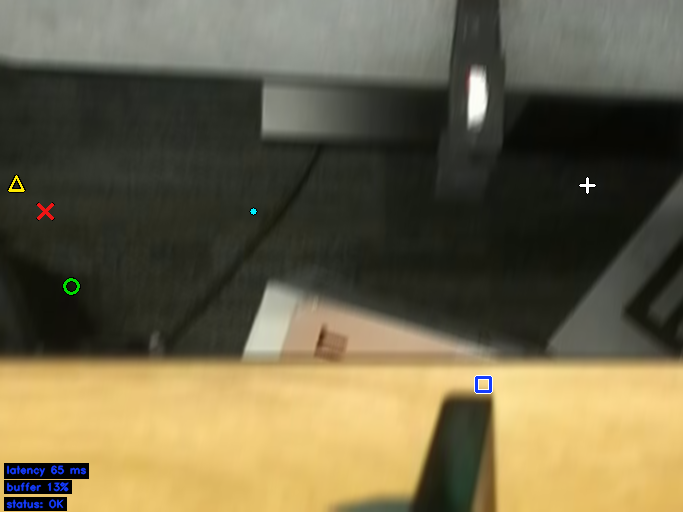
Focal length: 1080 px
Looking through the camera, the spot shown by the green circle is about 1.30 metres away.
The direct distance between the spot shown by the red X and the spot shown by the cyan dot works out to 0.22 metres.
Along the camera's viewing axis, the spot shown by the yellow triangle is 1.31 metres out.
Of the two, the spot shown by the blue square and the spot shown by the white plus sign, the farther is the spot shown by the white plus sign.
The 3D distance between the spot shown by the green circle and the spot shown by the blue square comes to 0.89 metres.
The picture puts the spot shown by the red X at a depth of 1.30 metres.
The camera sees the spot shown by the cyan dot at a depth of 1.29 metres.
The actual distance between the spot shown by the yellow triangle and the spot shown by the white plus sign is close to 0.64 metres.
